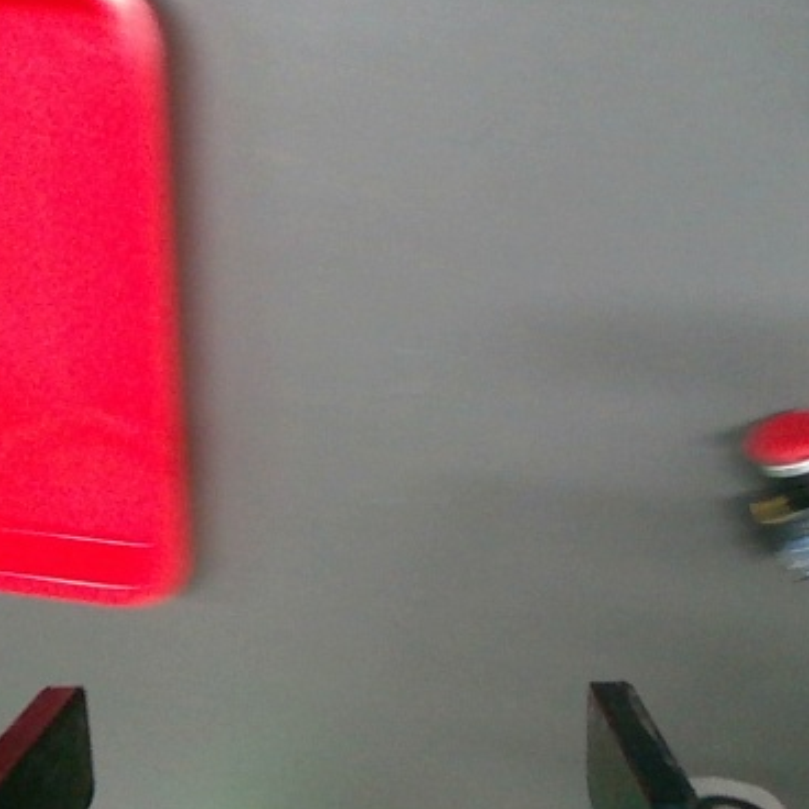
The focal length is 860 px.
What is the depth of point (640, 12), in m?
0.365
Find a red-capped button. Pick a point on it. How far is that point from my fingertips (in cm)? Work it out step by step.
Where the fingertips would meet: pixel (342, 740), depth ≈ 16.4 cm
Red-capped button: pixel (801, 440), depth ≈ 40.4 cm
Forward = object depth - fingertip depth = 40.4 - 16.4 = 24.0 cm
Right of the fingertips ≈ 20.3 cm
Down from the fingertips ≈ -5.2 cm
Straight-line distance = √(forward² + right² + down²) = √(24.0² + 20.3² + (-5.2)²) = 31.9 cm
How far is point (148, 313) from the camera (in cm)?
43.9
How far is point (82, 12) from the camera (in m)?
0.387
